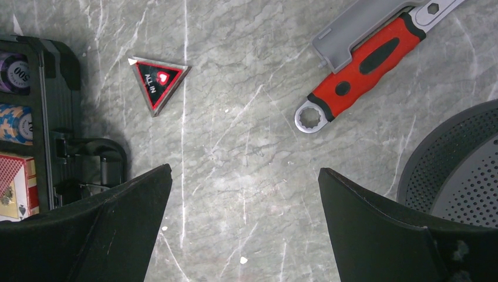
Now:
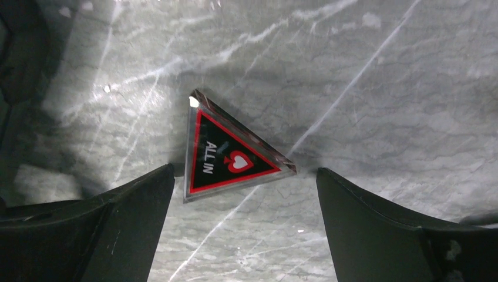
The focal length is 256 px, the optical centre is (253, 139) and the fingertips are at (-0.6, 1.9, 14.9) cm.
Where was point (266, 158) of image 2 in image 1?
[173, 68]
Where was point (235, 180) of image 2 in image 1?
[167, 89]
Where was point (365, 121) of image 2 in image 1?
[205, 24]
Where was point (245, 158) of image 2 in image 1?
[164, 73]
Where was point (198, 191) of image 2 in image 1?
[156, 106]
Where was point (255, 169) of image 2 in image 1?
[171, 76]
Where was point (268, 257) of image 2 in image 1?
[224, 144]
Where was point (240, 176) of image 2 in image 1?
[168, 85]
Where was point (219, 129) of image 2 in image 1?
[146, 65]
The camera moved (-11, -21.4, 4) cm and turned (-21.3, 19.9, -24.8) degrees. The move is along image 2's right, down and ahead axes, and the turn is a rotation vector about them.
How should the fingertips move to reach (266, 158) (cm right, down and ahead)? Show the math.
Match in image 1: (173, 68)
Lens distortion: small
Without the rotation = (173, 68) rotated by (21.3, -19.9, 24.8) degrees = (108, -148)
Disparity in y = -148 - 158 = -306 px
Pixels from centre = -148 - 139 = -287 px
Depth = (focal length * move down - pixels from centre * move ahead) / disparity = (256 * (-21.4) - (-287) * 4) / (-306) = (-5478.4 - (-1148)) / (-306) = -4330.4 / (-306) = 14.2 cm
Right of the camera = (x - centre x) * depth / focal length = (266 - 253) * 14.2 / 256 = 0.7 cm
Down from the camera = (y - centre y) * depth / focal length = (158 - 139) * 14.2 / 256 = 1.1 cm
From the fingertips = (right, down, depth) - fingertips = (0.7, 1.1, 14.2) - (-0.6, 1.9, 14.9) = (1.3, -0.8, -0.7) cm
Between the fingers? maybe
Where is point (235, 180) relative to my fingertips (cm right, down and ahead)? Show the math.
Match in image 1: (167, 89)
Lens distortion: small
Without the rotation = (167, 89) rotated by (21.3, -19.9, 24.8) degrees = (89, -120)
Disparity in y = -120 - 180 = -300 px
Pixels from centre = -120 - 139 = -259 px
Depth = (focal length * move down - pixels from centre * move ahead) / disparity = (256 * (-21.4) - (-259) * 4) / (-300) = (-5478.4 - (-1036)) / (-300) = -4442.4 / (-300) = 14.8 cm
Right of the camera = (x - centre x) * depth / focal length = (235 - 253) * 14.8 / 256 = -1.0 cm
Down from the camera = (y - centre y) * depth / focal length = (180 - 139) * 14.8 / 256 = 2.4 cm
From the fingertips = (right, down, depth) - fingertips = (-1.0, 2.4, 14.8) - (-0.6, 1.9, 14.9) = (-0.4, 0.5, -0.1) cm
Between the fingers? yes
